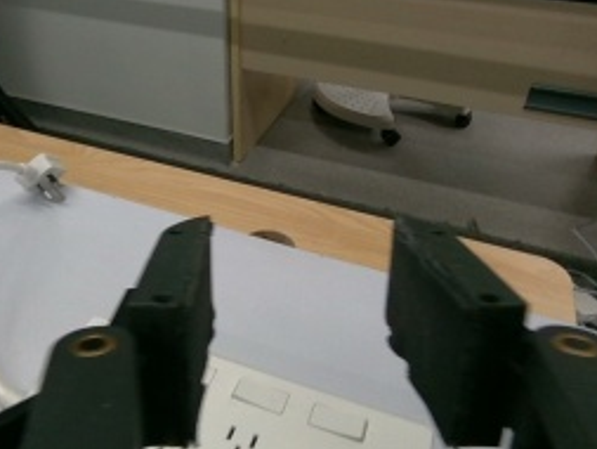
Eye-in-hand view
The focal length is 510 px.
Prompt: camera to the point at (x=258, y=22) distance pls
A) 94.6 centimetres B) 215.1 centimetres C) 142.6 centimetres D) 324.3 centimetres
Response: C) 142.6 centimetres

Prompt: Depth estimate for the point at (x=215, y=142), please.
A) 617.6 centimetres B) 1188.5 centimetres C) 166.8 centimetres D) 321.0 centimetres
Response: C) 166.8 centimetres

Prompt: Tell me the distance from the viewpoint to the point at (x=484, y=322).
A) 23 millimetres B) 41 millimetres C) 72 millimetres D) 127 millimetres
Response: C) 72 millimetres

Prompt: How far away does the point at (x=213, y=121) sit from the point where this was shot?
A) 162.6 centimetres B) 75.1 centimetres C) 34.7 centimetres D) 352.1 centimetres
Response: A) 162.6 centimetres

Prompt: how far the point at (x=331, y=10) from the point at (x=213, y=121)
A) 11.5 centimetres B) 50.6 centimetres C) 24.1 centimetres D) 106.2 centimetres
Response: B) 50.6 centimetres

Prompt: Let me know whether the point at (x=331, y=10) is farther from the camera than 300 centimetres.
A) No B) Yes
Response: A) No

